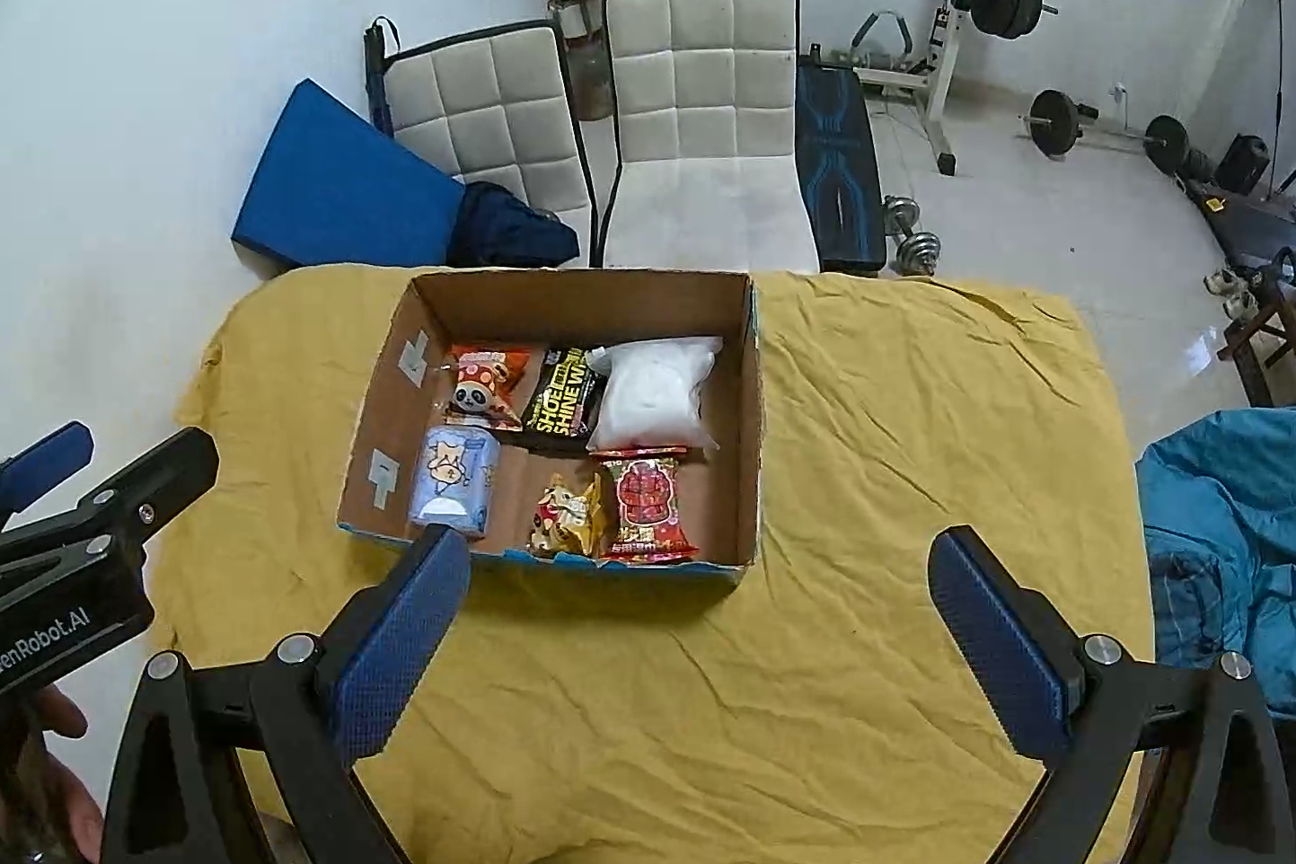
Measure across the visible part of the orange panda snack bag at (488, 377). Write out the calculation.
True span: about 7.3 cm
Endpoints: (485, 427), (491, 349)
Apparent span = sqrt((491 - 485)^2 + (427 - 349)^2) = 78 px
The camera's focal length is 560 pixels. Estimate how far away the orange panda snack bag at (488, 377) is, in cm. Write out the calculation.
Depth = focal length * true span / apparent span = 560 * 7.3 / 78 = 52.4 cm
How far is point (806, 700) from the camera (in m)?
0.394
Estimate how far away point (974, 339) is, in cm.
56.0
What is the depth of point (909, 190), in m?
1.735
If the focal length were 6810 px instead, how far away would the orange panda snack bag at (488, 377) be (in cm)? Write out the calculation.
Depth = focal length * true span / apparent span = 6810 * 7.3 / 78 = 637.3 cm
